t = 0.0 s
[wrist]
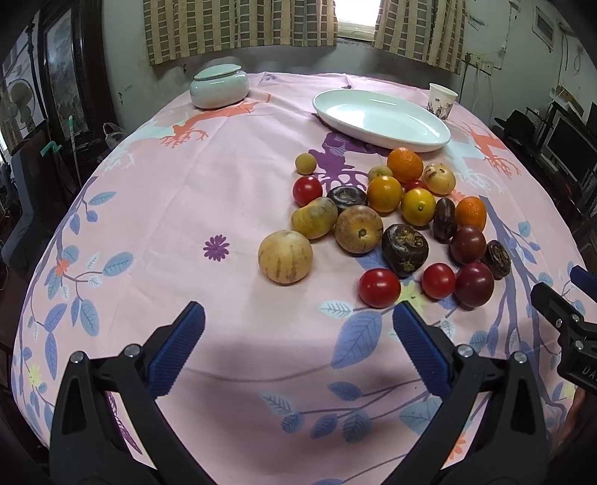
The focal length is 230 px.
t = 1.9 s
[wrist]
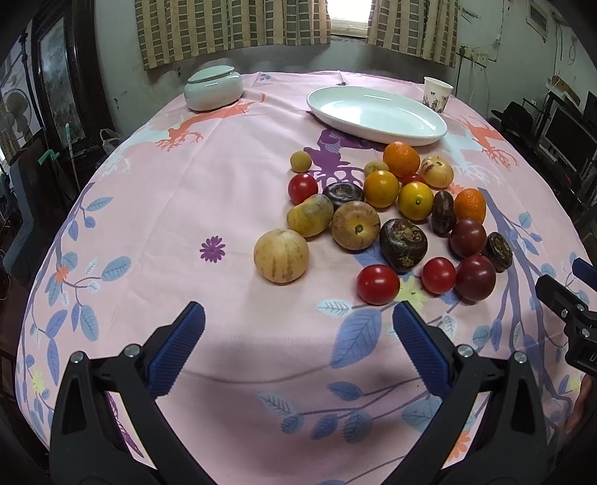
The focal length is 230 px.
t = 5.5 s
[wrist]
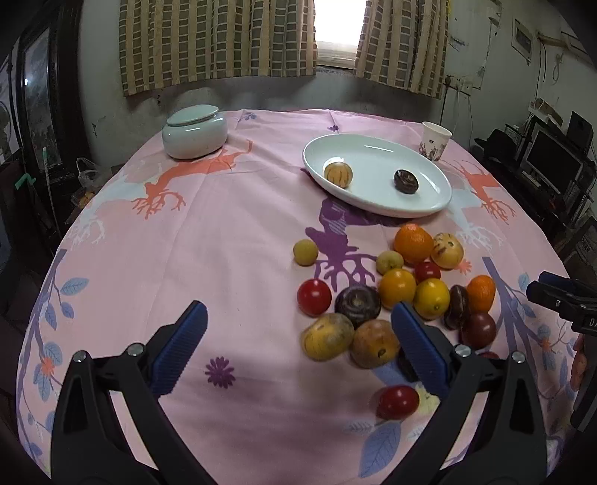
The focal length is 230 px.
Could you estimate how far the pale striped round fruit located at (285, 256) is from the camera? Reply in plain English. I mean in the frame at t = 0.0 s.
About 16.1 centimetres from the camera.
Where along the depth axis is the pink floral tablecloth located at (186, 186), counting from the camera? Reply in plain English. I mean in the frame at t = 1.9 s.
It's 25.3 centimetres away.
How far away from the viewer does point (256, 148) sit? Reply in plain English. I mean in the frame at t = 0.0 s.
About 30.4 centimetres.
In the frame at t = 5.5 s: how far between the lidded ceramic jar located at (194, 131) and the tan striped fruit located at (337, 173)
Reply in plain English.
27.0 centimetres
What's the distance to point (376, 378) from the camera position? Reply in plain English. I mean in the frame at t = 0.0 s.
I'd estimate 12.8 centimetres.
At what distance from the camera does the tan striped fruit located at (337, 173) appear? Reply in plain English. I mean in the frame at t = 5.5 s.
Maybe 30.9 centimetres.
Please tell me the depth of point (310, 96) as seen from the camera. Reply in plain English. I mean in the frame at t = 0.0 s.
45.0 centimetres from the camera.
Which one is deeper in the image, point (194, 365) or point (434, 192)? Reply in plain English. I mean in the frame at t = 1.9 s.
Point (434, 192), by depth.
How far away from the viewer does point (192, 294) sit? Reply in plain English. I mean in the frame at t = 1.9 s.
Point (192, 294) sits about 16.9 centimetres away.
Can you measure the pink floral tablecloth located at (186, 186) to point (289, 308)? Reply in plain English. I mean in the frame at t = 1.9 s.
Close to 19.5 centimetres.
